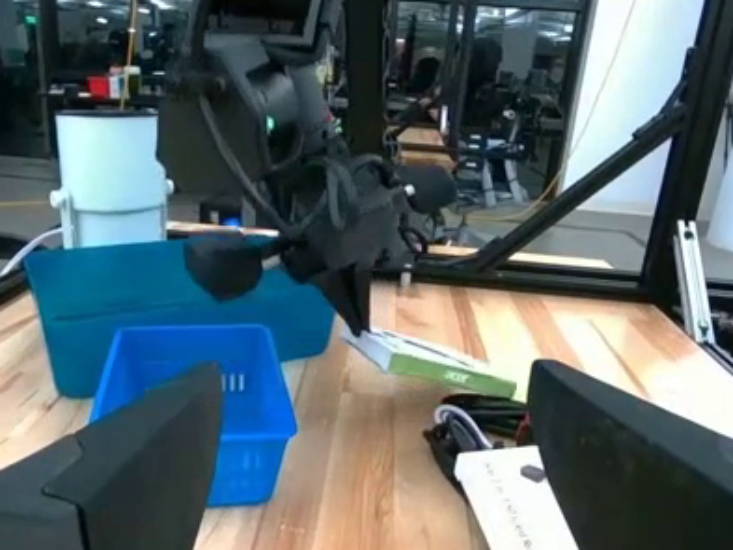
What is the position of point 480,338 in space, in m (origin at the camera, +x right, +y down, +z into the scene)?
(0.115, 0.065, 0.626)

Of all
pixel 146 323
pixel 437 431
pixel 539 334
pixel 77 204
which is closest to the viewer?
pixel 437 431

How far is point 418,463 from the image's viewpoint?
1.357 ft

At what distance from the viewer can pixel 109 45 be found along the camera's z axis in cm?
414.2

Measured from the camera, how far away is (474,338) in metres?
0.625

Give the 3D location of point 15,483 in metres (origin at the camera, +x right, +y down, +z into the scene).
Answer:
(-0.037, 0.022, 0.060)

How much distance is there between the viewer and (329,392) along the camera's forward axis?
492 millimetres

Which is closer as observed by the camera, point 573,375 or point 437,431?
point 573,375

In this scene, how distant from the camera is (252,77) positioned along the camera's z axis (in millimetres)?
311

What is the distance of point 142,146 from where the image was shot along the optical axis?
590 millimetres

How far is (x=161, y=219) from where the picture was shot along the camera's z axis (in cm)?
64.5

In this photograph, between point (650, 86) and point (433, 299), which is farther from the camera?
point (650, 86)

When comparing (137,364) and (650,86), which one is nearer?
(137,364)

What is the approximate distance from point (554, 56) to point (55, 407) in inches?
166.71

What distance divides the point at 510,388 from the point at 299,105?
257 mm

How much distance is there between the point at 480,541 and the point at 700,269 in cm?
51.0

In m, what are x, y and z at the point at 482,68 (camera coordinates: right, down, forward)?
(0.730, -1.318, 3.918)

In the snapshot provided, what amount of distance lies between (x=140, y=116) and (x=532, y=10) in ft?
13.095

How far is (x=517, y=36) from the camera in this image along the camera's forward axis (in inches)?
160.05

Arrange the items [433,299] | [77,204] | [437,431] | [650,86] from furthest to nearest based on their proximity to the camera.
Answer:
[650,86], [433,299], [77,204], [437,431]

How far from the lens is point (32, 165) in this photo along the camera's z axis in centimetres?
461.9

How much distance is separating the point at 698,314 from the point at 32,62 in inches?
190.53

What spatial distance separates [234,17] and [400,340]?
0.248 metres
